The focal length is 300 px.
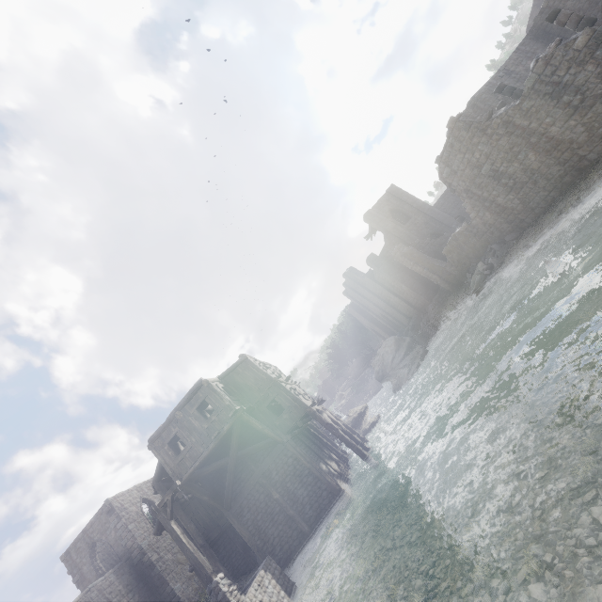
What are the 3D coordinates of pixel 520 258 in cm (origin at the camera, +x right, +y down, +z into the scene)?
(1280, -249, 1755)

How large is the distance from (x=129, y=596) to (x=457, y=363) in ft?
91.6

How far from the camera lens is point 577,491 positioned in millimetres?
4746

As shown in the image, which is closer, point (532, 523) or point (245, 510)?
point (532, 523)

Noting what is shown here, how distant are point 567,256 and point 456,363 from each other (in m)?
7.41

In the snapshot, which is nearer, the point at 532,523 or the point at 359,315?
the point at 532,523

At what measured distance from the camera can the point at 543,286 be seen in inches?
503

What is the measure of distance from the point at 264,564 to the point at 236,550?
11.1 meters

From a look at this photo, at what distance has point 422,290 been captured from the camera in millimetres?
34625

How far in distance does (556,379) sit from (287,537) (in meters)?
15.4

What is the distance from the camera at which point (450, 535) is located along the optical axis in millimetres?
6684

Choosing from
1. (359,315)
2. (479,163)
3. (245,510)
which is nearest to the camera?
(245,510)

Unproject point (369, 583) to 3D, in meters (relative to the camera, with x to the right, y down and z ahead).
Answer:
(1.82, 7.56, 8.05)

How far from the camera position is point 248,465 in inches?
690

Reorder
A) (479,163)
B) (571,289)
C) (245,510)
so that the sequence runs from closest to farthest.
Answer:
(571,289) < (245,510) < (479,163)

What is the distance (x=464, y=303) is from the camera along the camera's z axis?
2459cm

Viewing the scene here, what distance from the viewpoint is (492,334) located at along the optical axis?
14.7 meters

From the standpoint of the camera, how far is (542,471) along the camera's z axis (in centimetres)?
566

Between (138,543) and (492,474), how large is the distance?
28.7m

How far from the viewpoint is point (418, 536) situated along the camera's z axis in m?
7.77

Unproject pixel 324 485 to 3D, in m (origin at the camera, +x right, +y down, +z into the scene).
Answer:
(1.27, 10.18, 16.58)

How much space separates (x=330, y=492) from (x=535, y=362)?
41.3 feet
